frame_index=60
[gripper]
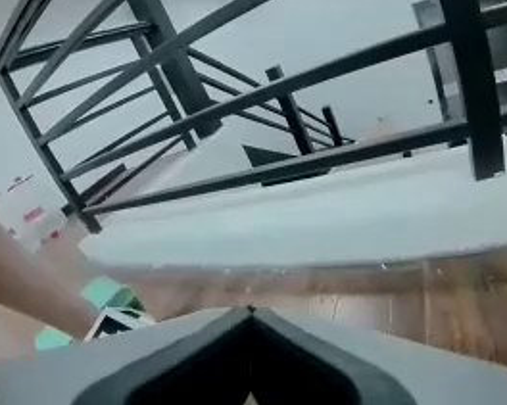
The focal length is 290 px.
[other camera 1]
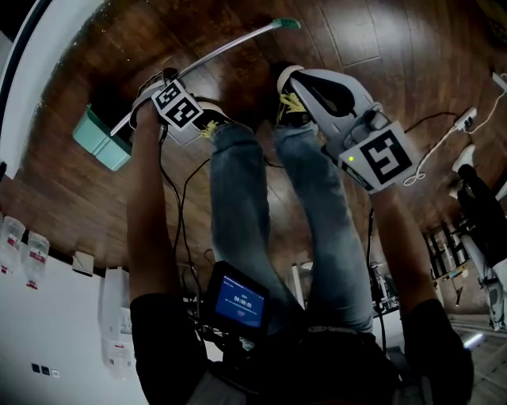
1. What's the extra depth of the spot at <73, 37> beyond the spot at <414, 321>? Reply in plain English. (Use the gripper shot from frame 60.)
Estimated 0.18 meters.
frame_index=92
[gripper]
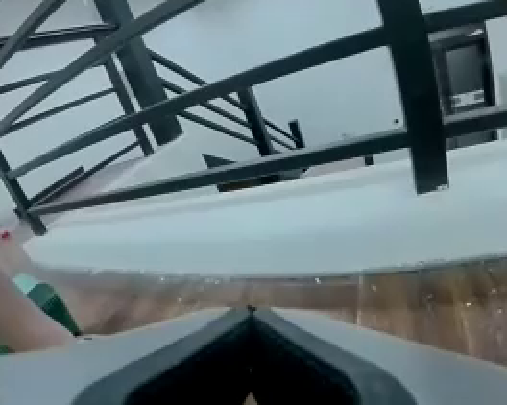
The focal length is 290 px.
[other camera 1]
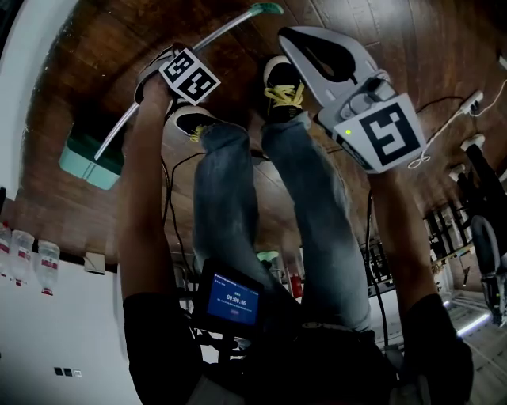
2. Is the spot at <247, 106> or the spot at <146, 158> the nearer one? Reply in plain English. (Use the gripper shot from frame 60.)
The spot at <247, 106>, it seems.
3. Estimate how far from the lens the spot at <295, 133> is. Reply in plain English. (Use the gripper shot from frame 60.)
Estimated at 3.30 meters.
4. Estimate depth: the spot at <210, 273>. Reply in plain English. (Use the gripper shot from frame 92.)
Approximately 0.66 meters.
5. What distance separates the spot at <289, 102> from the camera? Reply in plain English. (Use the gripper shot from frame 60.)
I'd estimate 3.08 meters.
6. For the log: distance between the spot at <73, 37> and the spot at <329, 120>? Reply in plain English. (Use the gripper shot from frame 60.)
Approximately 4.27 meters.
